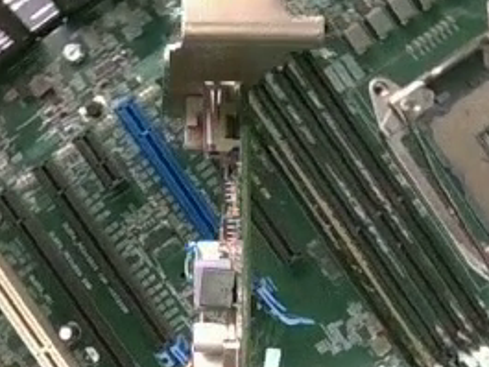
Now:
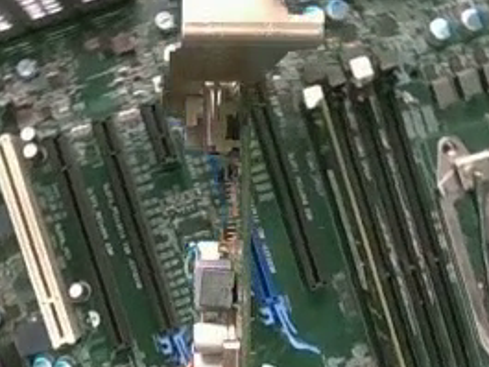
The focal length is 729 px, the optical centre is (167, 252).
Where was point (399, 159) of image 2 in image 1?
[335, 114]
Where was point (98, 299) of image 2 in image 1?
[89, 335]
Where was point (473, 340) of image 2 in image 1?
[460, 265]
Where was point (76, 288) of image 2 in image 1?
[65, 331]
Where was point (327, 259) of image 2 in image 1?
[296, 230]
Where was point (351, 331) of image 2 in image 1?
[340, 292]
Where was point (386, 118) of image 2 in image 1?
[311, 79]
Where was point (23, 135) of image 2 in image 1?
out of view
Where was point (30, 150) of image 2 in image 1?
out of view
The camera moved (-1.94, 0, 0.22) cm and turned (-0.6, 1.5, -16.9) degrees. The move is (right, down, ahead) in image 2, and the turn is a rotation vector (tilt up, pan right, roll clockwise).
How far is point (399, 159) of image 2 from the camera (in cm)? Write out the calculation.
Match in image 1: (335, 114)
Lens distortion: small
Corrected for the turn = (335, 114) rotated by (0.6, -1.5, 16.9) degrees = (349, 159)
Shift in x = 349 - 399 = -50 px
Pixels from centre = 349 - 167 = 182 px
Depth = (focal length * move right - pixels from centre * move ahead) / shift = (729 * (-1.94) - 182 * 0.22) / (-50) = (-1414.26 - 40.04) / (-50) = -1454.3 / (-50) = 29.1 cm
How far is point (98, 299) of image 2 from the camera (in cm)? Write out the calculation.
Match in image 1: (89, 335)
Lens distortion: small
Corrected for the turn = (89, 335) rotated by (0.6, -1.5, 16.9) degrees = (50, 299)
Shift in x = 50 - 98 = -48 px
Pixels from centre = 50 - 167 = -117 px
Depth = (focal length * move right - pixels from centre * move ahead) / shift = (729 * (-1.94) - (-117) * 0.22) / (-48) = (-1414.26 - (-25.74)) / (-48) = -1388.52 / (-48) = 28.9 cm
